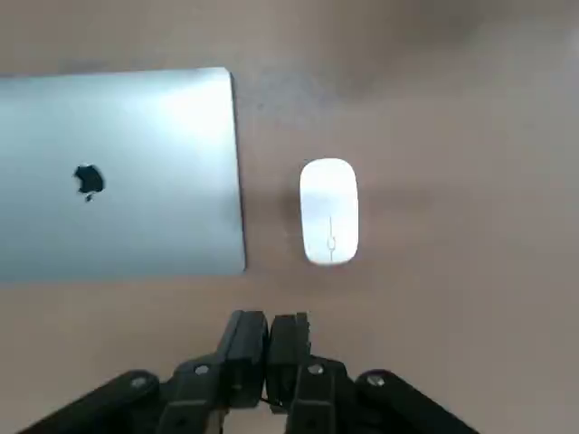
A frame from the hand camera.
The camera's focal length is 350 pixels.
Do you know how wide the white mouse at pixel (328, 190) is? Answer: Around 5.9 centimeters.
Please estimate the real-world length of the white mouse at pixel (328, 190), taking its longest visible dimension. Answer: Around 11.3 centimeters.
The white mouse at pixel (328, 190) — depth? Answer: Around 36.1 centimeters.
